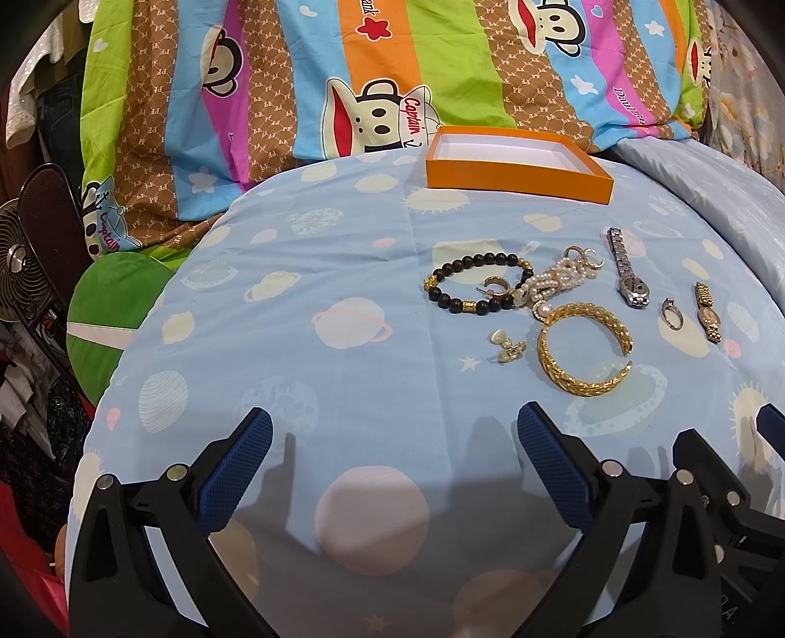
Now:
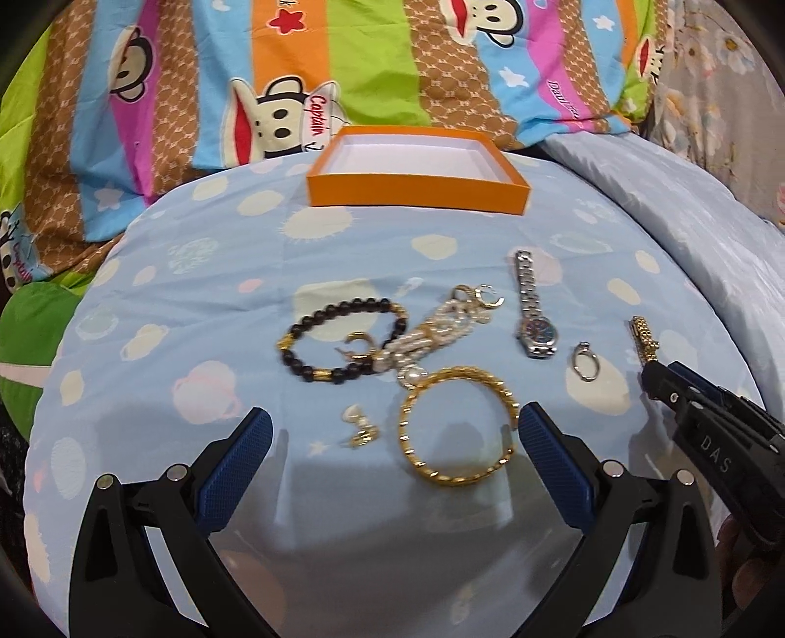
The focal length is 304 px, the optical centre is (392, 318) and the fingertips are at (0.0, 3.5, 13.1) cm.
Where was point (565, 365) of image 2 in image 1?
[657, 315]
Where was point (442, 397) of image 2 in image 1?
[567, 329]
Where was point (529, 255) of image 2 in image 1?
[619, 232]
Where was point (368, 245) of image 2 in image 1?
[488, 217]
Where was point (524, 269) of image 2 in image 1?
[617, 242]
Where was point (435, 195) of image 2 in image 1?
[536, 183]
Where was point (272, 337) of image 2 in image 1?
[415, 280]
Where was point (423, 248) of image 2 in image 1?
[533, 222]
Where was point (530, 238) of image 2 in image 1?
[617, 222]
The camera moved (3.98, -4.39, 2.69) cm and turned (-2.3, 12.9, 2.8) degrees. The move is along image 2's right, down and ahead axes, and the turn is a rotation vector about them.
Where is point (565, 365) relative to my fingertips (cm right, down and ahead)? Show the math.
In image 1: (657, 315)
Lens distortion: too large to triangulate
Depth: about 15.4 cm
Right of the camera: about 10.1 cm
Down from the camera: about 2.7 cm
From the fingertips = (right, down, depth) - fingertips = (10.1, 2.7, 15.4) - (0.0, 3.5, 13.1) = (10.1, -0.8, 2.3) cm
If I closed now, would that point be between the fingertips? no
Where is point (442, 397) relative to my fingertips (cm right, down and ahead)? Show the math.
In image 1: (567, 329)
Lens distortion: significant, but it mostly cancels in the depth
Corrected for the turn = (567, 329) rotated by (2.3, -12.9, -2.8) degrees = (485, 310)
Shift in y = 310 - 397 = -87 px
Pixels from centre = 310 - 318 = -8 px
Depth = (focal length * move down - pixels from centre * move ahead) / shift = (304 * (-4.39) - (-8) * 2.69) / (-87) = (-1334.56 - (-21.52)) / (-87) = -1313.04 / (-87) = 15.1 cm
Right of the camera: about 2.6 cm
Down from the camera: about 4.1 cm
From the fingertips = (right, down, depth) - fingertips = (2.6, 4.1, 15.1) - (0.0, 3.5, 13.1) = (2.6, 0.6, 2.0) cm
If I closed now, would that point be between the fingertips? no
